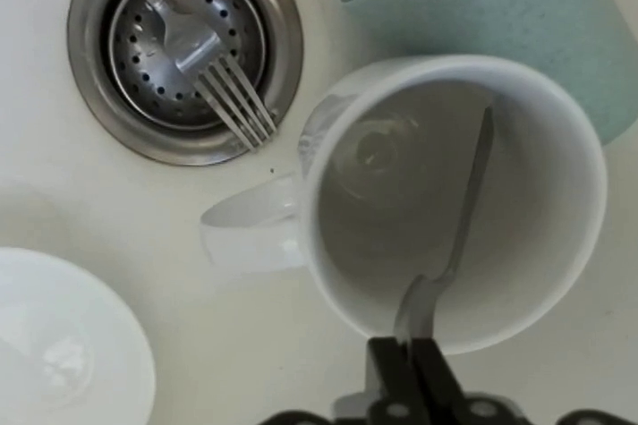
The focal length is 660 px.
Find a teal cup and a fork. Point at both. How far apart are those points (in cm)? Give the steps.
Teal cup: pixel (421, 17), depth ≈ 23.9 cm
Fork: pixel (195, 46), depth ≈ 32.8 cm
Gap across the image ≈ 9.7 cm
Depth gap = 32.8 - 23.9 = 8.9 cm
Total distance = √(gap across the image² + depth gap²) = √(9.7² + 8.9²) = 13.2 cm
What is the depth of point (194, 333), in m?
0.370
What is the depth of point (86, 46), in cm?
32.6
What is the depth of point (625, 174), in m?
0.368
